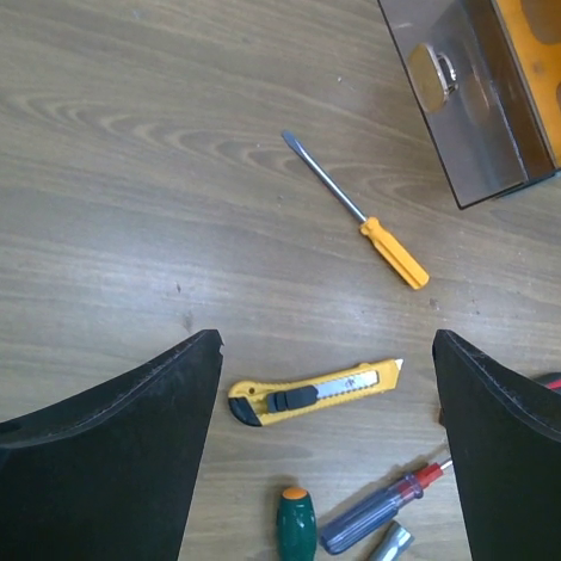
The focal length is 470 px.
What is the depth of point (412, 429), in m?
0.370
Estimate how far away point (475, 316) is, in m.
0.400
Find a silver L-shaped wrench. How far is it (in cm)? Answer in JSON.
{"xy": [392, 541], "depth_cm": 34.3}
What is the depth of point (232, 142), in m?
0.345
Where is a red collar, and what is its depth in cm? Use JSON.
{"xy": [429, 475], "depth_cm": 35.6}
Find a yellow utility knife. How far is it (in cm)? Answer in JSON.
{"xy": [312, 393], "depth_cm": 33.2}
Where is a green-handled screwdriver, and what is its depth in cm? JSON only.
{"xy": [296, 525], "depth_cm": 30.7}
